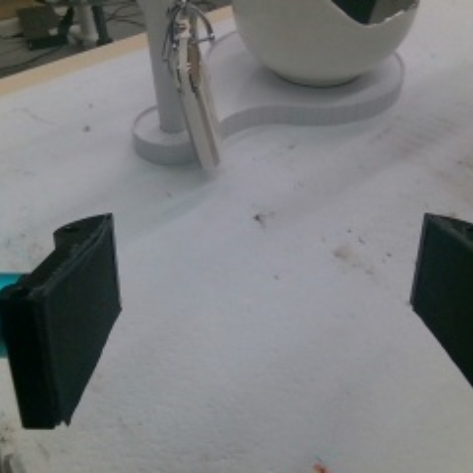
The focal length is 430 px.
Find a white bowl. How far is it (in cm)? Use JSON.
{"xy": [320, 48], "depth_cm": 28.4}
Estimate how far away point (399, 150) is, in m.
0.295
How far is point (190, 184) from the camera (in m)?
0.271
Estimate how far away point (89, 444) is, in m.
0.163
